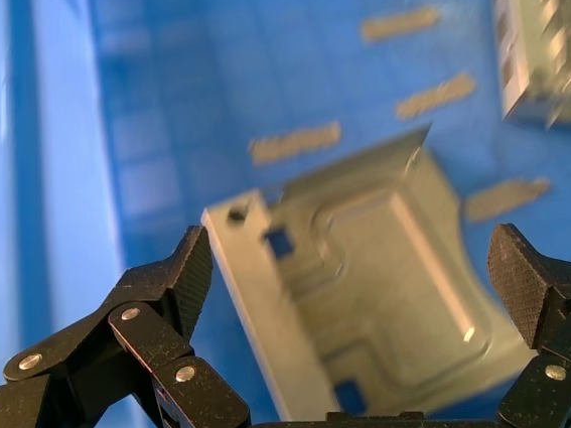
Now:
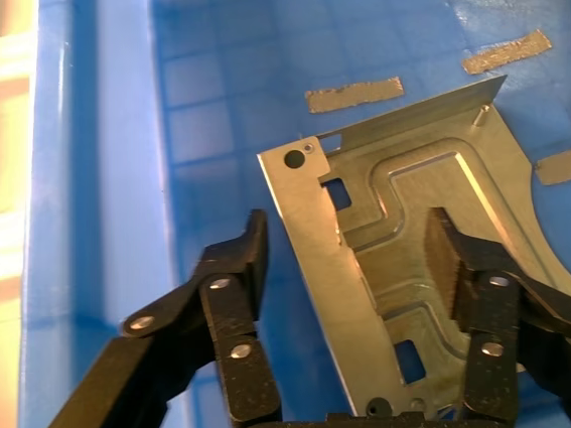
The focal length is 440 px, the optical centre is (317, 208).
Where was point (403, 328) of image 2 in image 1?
[346, 366]
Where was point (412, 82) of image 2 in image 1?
[349, 126]
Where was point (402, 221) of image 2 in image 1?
[342, 263]
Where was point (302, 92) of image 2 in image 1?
[246, 143]
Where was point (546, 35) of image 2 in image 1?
[469, 77]
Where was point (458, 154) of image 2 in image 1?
[393, 195]
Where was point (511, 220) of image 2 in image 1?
[444, 255]
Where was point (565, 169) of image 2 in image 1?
[490, 205]
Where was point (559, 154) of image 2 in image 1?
[484, 191]
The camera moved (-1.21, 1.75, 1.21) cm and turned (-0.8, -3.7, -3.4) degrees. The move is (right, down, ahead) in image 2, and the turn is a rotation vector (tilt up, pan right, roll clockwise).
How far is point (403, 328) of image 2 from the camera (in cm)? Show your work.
Match in image 1: (346, 366)
Lens distortion: small
With the camera's turn undone = (346, 366) rotated by (0.8, 3.7, 3.4) degrees = (365, 362)
Shift in x = 365 - 403 = -38 px
Pixels from centre = 365 - 317 = 48 px
Depth = (focal length * move right - pixels from centre * move ahead) / shift = (440 * (-1.21) - 48 * 1.21) / (-38) = (-532.4 - 58.08) / (-38) = -590.48 / (-38) = 15.5 cm
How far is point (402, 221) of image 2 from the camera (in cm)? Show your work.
Match in image 1: (342, 263)
Lens distortion: small
With the camera's turn undone = (342, 263) rotated by (0.8, 3.7, 3.4) degrees = (367, 259)
Shift in y = 259 - 221 = 38 px
Pixels from centre = 259 - 208 = 51 px
Depth = (focal length * move down - pixels from centre * move ahead) / shift = (440 * 1.75 - 51 * 1.21) / 38 = (770 - 61.71) / 38 = 708.29 / 38 = 18.6 cm
